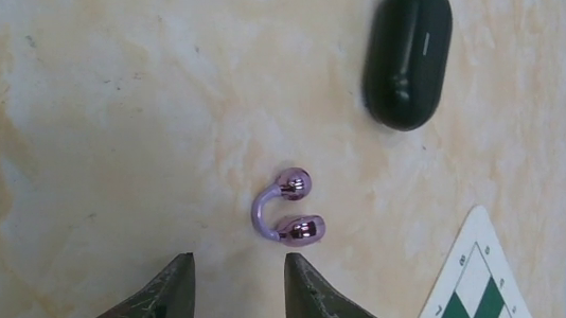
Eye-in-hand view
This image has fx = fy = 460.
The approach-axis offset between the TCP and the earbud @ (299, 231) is 2.1 cm.
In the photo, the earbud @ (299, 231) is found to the right of the gripper.
